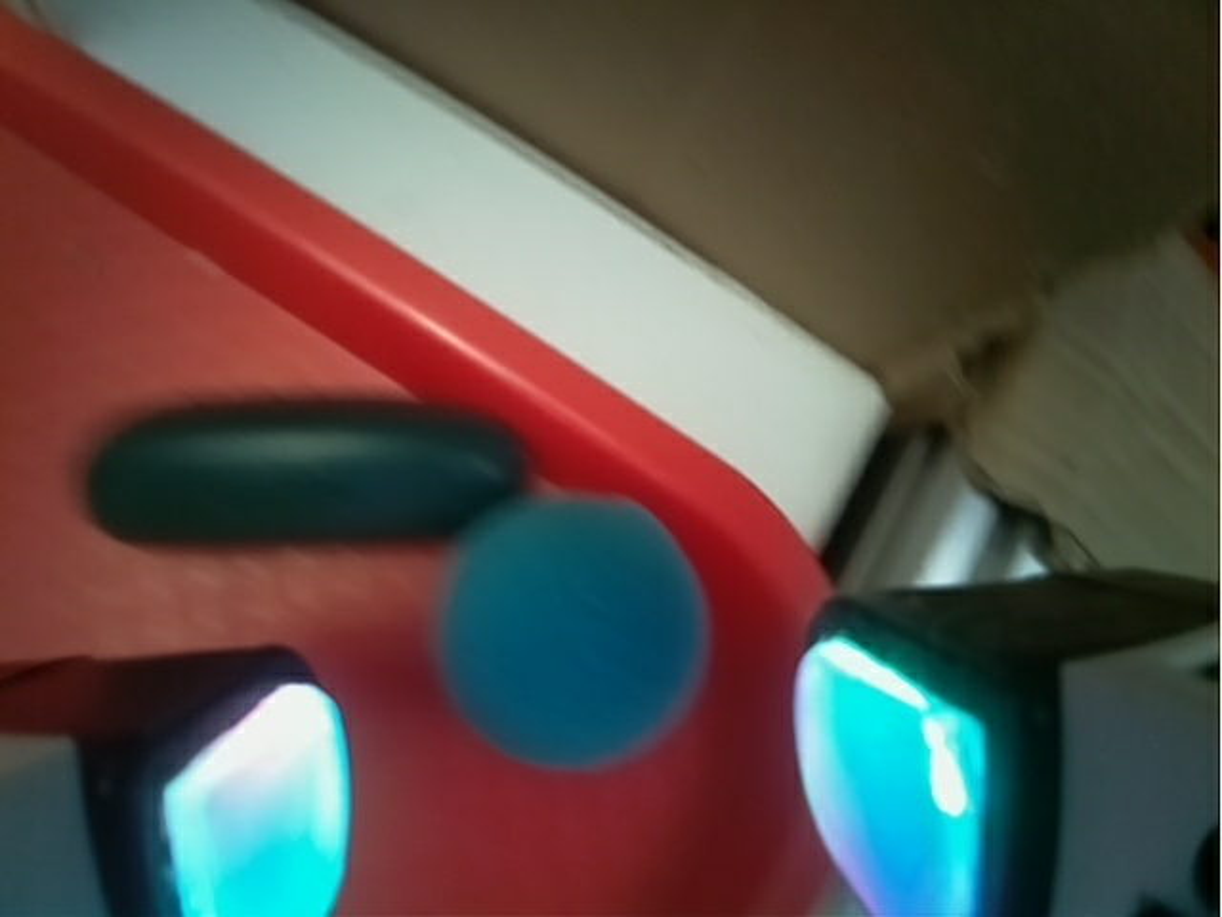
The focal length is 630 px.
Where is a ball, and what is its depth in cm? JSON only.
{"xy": [575, 616], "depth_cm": 8.9}
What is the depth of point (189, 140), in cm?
10.3
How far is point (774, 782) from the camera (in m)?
0.111
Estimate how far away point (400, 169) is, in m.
0.129
